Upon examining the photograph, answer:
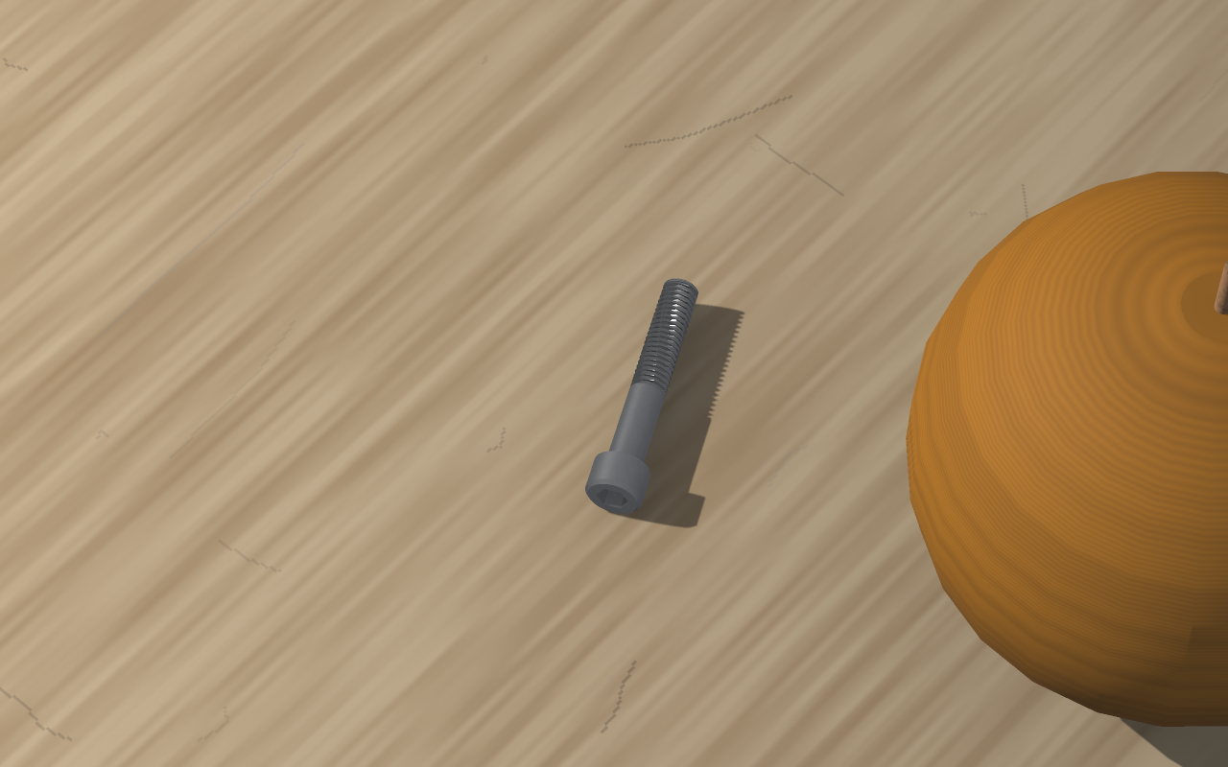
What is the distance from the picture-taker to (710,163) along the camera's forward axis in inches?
29.82

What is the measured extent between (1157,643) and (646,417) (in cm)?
10.4

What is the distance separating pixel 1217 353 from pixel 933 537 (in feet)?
0.178

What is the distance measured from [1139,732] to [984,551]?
5.6cm

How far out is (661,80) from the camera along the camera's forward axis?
766 mm

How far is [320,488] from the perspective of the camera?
72.1 cm

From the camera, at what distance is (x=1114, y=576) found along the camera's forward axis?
650 millimetres

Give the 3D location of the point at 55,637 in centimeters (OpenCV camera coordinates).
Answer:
(-8.6, 3.9, 70.5)

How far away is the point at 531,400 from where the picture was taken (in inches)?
28.79

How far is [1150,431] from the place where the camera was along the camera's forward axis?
64.5 cm

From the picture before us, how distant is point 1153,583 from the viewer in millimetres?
648

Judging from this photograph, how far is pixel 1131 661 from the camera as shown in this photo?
25.89 inches

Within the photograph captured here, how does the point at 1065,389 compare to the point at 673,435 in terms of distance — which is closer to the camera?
the point at 1065,389

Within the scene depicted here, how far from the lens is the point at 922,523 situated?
0.680 metres

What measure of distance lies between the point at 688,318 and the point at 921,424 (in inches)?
2.74

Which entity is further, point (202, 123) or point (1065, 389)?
point (202, 123)

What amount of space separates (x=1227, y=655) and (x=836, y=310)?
11.4 centimetres

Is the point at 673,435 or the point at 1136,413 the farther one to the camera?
the point at 673,435

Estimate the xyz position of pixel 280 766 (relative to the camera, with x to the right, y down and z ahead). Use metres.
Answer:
(-0.051, 0.058, 0.694)

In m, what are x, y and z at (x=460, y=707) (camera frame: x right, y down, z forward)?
(-0.024, 0.050, 0.701)

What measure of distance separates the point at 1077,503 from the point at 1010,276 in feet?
0.127
